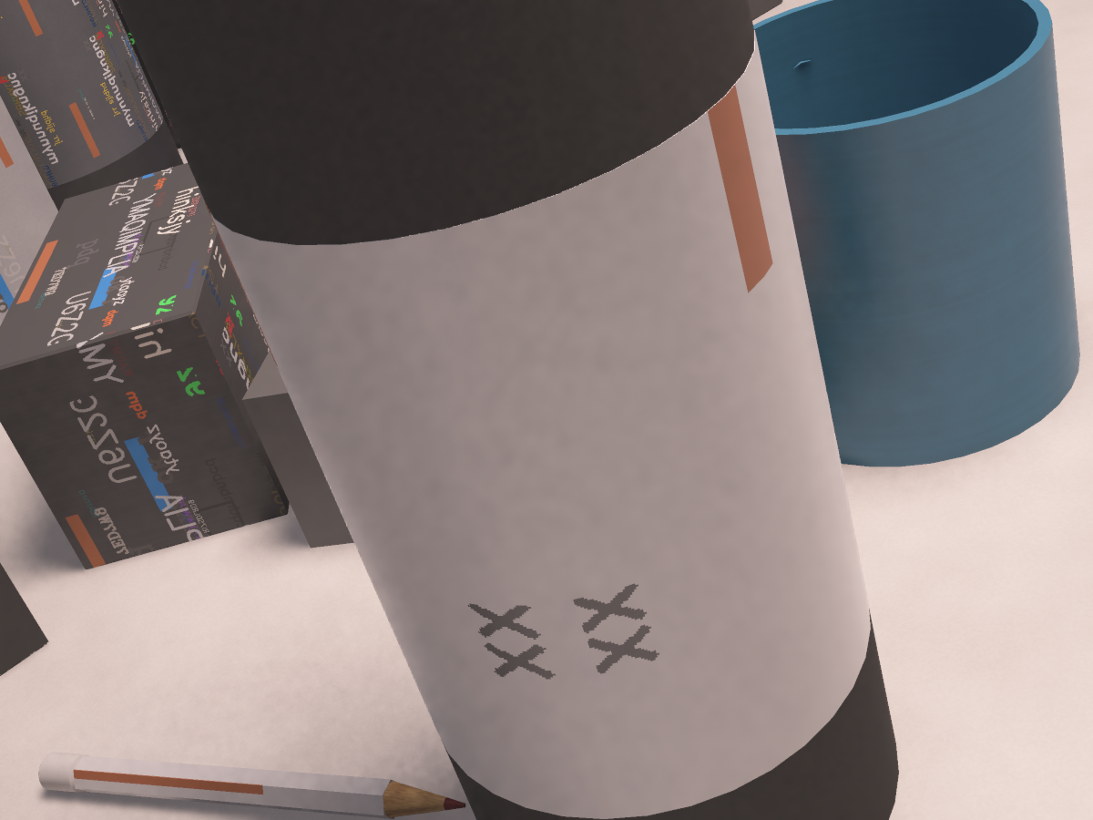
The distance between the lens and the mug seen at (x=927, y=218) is 33.1 centimetres.
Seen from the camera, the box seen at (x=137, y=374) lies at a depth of 40.0 centimetres.
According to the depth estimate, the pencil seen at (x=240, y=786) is 32.7 centimetres from the camera.
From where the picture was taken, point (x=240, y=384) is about 41.7 centimetres away.
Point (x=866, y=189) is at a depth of 32.8 centimetres.
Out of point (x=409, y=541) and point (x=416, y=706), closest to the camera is point (x=409, y=541).
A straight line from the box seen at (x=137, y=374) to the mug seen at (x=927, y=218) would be 21.6 centimetres long.
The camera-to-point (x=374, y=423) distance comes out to 21.0 centimetres.
